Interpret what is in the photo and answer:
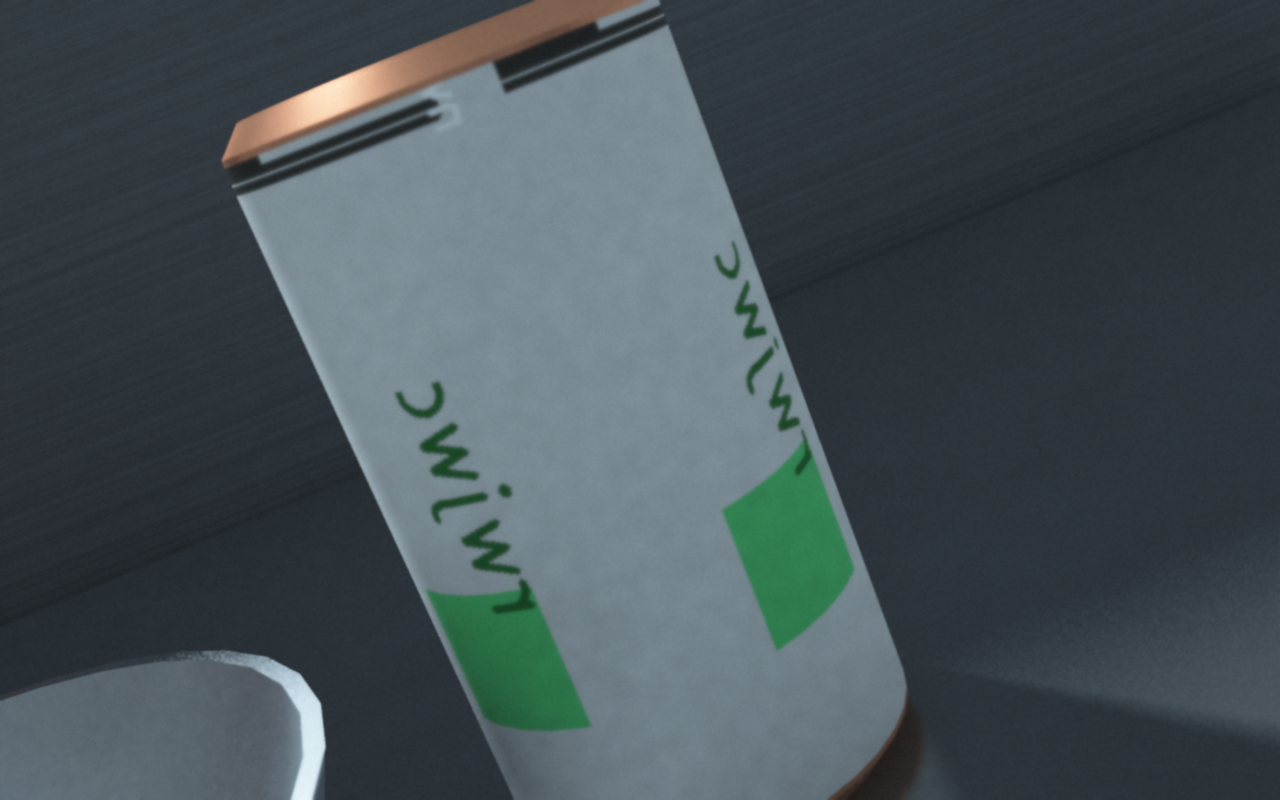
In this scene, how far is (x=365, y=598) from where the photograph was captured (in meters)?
0.377

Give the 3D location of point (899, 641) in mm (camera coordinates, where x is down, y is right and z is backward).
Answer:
(42, 46, -247)

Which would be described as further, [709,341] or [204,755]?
[204,755]

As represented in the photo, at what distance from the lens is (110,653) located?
0.417 metres

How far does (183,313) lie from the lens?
1.648 feet

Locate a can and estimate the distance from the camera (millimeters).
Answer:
(578, 409), 182 millimeters

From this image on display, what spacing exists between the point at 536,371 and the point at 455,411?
0.012 meters

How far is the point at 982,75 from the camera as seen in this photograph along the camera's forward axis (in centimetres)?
53.5

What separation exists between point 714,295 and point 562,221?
2.5cm

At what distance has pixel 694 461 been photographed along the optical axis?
188 millimetres

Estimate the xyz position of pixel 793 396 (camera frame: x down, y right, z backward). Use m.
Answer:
(-0.001, 0.022, -0.205)

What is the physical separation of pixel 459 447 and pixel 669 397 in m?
0.028

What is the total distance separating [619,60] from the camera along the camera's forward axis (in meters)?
0.181

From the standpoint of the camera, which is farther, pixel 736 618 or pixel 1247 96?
pixel 1247 96

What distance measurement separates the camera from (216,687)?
0.758 ft

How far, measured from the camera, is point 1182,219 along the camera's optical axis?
1.391 feet

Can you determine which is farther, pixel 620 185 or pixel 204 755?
pixel 204 755

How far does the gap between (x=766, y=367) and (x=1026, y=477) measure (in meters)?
0.114
